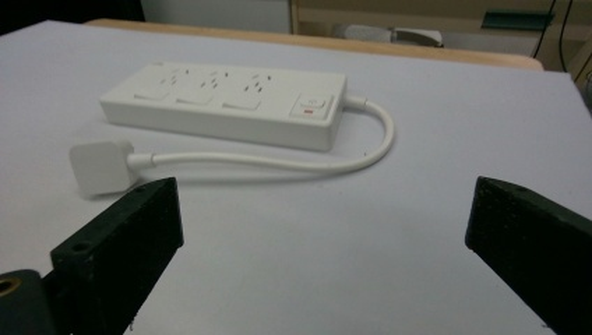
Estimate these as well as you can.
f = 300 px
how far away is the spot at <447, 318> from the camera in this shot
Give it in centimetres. 14.0cm
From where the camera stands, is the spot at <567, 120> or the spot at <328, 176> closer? the spot at <328, 176>
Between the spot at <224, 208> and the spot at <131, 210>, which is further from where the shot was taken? the spot at <224, 208>
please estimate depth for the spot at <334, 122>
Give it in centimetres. 23.4cm
